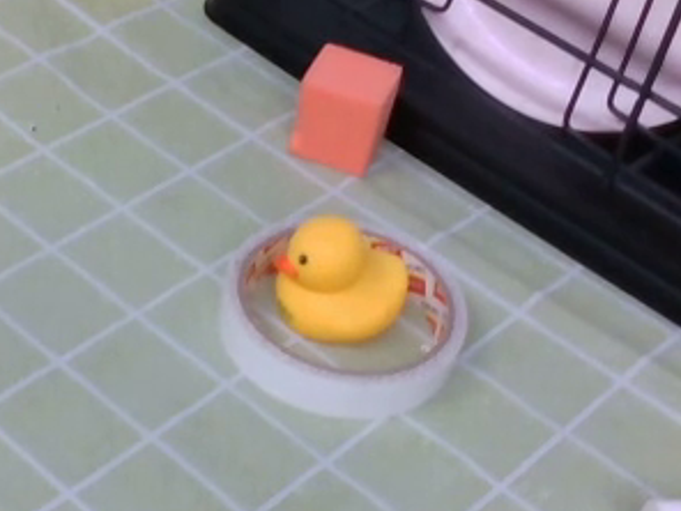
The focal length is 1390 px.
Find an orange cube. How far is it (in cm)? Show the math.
Position in the image: (348, 88)
Endpoints: (324, 165), (361, 53)
Span in pixels = sqrt((361 - 324)**2 + (165 - 53)**2) = 118 px
Actual span ~ 4.6 cm
Distance from the camera = focal length * actual span / span in pixels = 1390 * 4.6 / 118 = 54.2 cm
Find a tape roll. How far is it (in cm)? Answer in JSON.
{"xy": [385, 376], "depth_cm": 49.5}
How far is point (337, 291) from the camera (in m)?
0.502
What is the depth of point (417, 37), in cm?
61.1
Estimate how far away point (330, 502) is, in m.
0.474
